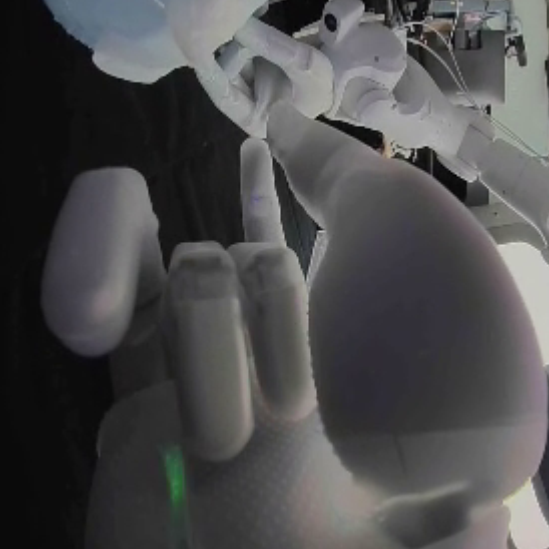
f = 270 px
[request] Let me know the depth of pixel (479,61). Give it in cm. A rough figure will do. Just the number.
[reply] 90
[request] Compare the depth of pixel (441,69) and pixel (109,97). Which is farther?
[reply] pixel (441,69)
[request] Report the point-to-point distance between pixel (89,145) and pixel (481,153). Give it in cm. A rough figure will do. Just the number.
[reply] 89
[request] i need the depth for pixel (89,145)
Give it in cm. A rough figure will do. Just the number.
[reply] 58
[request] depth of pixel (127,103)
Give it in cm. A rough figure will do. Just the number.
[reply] 68
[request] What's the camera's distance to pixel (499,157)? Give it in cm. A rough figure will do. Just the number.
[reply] 35
